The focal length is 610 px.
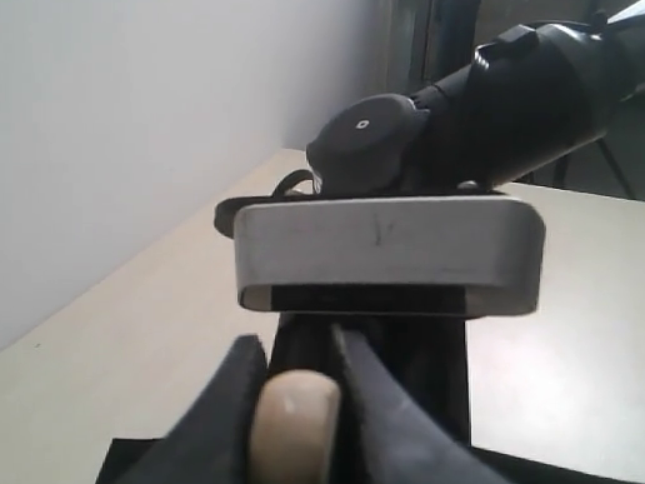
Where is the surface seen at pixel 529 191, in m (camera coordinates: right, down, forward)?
(0.306, -0.075, 0.934)

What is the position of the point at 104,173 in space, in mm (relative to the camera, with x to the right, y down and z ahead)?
(-230, -72, 636)

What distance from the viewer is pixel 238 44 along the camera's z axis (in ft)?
2.675

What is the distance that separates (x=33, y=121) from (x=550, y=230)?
62.6 cm

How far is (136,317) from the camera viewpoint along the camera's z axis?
2.047 feet

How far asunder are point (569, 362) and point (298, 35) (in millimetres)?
642

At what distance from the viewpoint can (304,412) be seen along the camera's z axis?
0.086 meters

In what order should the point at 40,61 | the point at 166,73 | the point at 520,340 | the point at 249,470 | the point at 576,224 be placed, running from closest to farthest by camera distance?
the point at 249,470
the point at 40,61
the point at 520,340
the point at 166,73
the point at 576,224

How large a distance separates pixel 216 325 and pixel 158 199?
0.679 feet

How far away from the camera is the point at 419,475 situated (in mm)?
68

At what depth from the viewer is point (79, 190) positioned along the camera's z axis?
60.7 centimetres

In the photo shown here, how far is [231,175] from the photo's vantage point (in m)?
0.892

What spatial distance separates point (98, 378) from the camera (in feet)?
1.768

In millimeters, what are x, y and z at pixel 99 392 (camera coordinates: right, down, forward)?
(-190, 127, 523)

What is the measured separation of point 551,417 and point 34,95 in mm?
511

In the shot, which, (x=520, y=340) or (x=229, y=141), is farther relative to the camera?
(x=229, y=141)

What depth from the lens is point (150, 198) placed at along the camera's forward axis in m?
0.723

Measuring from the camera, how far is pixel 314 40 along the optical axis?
1.029 metres

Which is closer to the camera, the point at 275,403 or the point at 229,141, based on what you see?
the point at 275,403

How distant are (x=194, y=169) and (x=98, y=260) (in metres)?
0.192

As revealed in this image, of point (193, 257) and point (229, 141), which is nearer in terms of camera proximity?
point (193, 257)

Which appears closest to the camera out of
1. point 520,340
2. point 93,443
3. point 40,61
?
point 93,443

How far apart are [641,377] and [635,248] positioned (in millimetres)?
262
